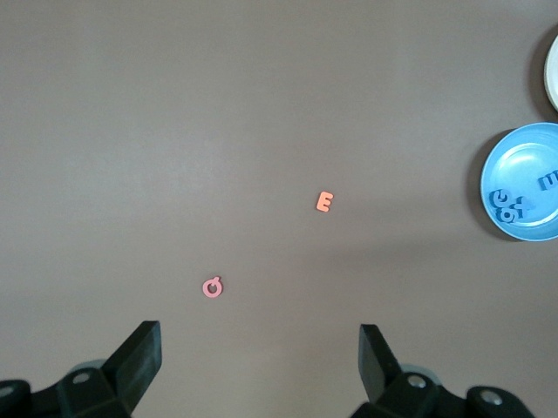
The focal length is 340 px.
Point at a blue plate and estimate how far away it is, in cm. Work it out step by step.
Pixel: (520, 171)
Endpoints: (519, 128), (519, 239)
Apparent span = 239 − 128 = 111 px
Real span ≈ 18.5 cm
Distance = focal length × real span ÷ apparent span = 340 × 18.5 ÷ 111 = 56.7 cm
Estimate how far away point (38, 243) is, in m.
0.583
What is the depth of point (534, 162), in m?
0.576
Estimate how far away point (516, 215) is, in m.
0.581
